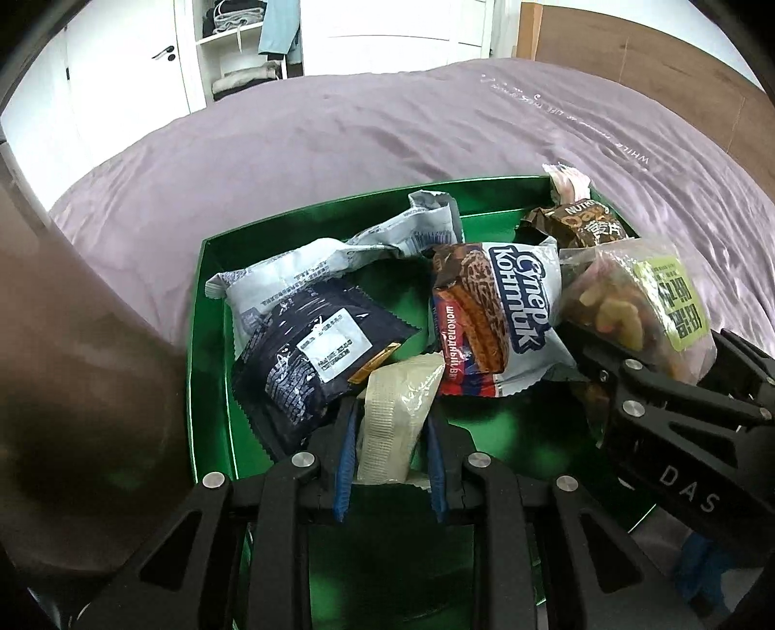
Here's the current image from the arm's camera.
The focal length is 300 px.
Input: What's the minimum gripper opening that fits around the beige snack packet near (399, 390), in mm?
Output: Approx. 21 mm
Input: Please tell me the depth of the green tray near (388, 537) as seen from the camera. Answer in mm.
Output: Approx. 92 mm
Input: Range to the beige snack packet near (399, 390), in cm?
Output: Approx. 10.2 cm
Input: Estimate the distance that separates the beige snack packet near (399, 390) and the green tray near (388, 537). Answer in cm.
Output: Approx. 5.8 cm
